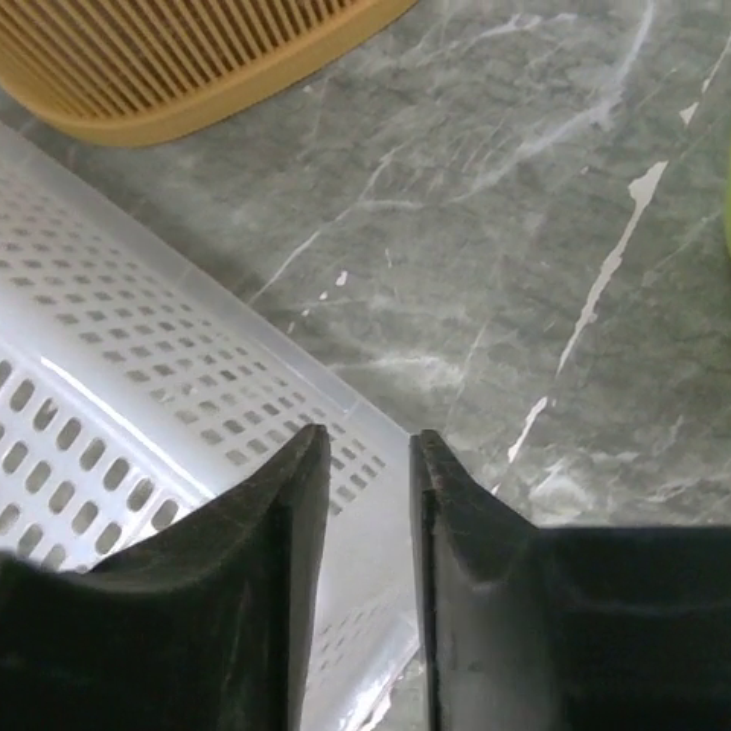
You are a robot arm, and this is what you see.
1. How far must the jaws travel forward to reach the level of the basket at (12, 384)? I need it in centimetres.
3.8
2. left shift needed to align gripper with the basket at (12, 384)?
Yes
